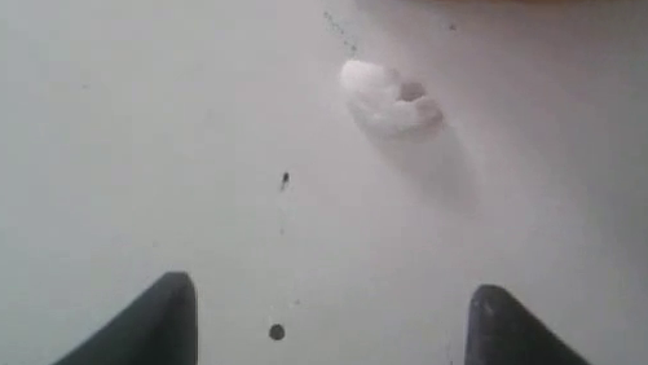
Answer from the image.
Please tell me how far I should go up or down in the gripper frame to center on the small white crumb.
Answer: 2.3 cm up
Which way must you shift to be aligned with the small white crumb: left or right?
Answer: right
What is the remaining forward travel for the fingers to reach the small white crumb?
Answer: approx. 7.2 cm
